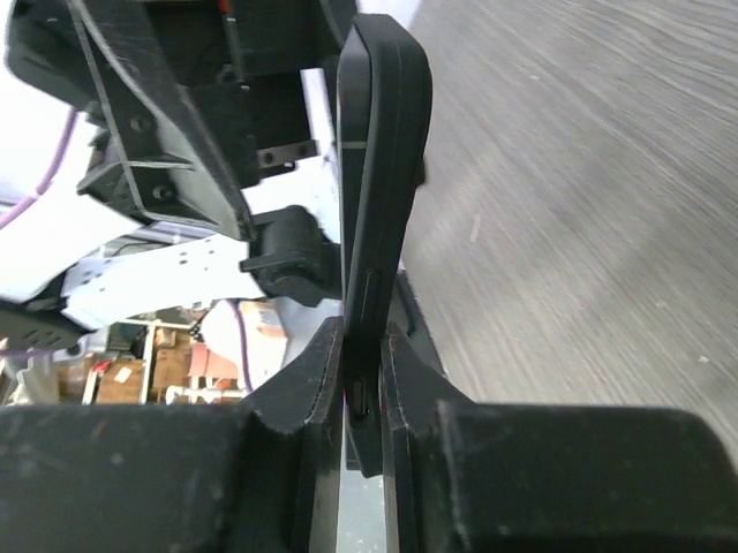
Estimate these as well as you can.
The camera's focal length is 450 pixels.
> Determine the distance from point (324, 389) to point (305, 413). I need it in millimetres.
They're about 14 mm apart.
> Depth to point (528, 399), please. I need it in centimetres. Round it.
It's 31 cm away.
